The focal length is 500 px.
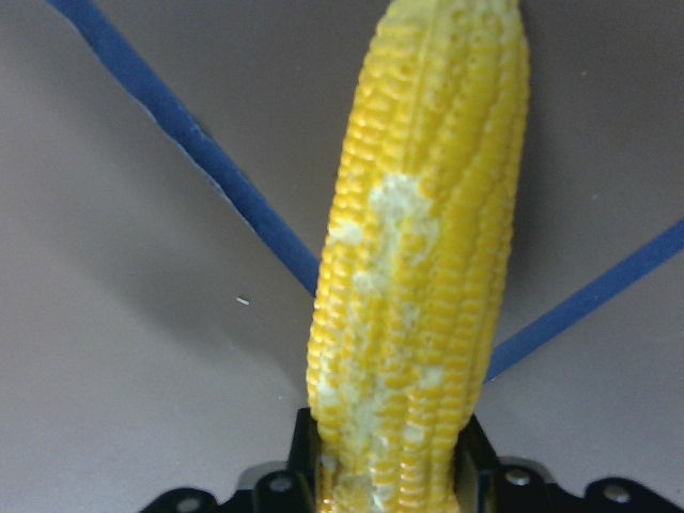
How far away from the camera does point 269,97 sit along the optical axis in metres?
0.154

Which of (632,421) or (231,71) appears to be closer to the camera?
(231,71)

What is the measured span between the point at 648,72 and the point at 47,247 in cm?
20.3

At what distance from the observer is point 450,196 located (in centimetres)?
11.0

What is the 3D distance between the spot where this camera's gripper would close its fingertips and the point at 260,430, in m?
0.055

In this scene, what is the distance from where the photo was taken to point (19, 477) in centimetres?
19.5

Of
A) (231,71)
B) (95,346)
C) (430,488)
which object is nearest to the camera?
(430,488)

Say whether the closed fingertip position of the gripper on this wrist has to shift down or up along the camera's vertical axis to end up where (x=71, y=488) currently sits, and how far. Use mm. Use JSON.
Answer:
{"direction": "down", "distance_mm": 34}

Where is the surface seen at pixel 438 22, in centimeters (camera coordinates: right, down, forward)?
(2.0, -5.1, 10.7)

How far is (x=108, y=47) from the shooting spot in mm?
149

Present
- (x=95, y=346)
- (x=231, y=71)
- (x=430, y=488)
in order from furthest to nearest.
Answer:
(x=95, y=346) > (x=231, y=71) > (x=430, y=488)

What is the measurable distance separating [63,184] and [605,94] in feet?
0.575

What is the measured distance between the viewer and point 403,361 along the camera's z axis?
0.117 m

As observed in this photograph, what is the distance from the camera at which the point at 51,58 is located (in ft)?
0.489

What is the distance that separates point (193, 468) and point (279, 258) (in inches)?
3.71

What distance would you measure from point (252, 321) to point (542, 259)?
0.340 feet

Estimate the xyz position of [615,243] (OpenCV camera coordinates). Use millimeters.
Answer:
(93, -5, 170)

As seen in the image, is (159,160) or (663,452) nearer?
(159,160)

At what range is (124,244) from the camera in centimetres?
16.7

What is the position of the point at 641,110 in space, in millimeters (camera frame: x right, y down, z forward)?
(94, -47, 157)

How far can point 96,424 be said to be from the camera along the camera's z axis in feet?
0.617

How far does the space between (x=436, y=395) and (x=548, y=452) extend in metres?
0.105

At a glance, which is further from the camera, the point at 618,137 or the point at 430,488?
the point at 618,137

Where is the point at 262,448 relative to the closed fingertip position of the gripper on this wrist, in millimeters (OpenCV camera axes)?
(-44, 16, 32)

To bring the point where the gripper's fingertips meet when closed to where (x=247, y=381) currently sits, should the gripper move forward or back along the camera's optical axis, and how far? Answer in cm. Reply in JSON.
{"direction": "forward", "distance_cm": 2.3}

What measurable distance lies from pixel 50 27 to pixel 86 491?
170 millimetres

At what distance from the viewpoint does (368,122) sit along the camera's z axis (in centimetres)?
11.4
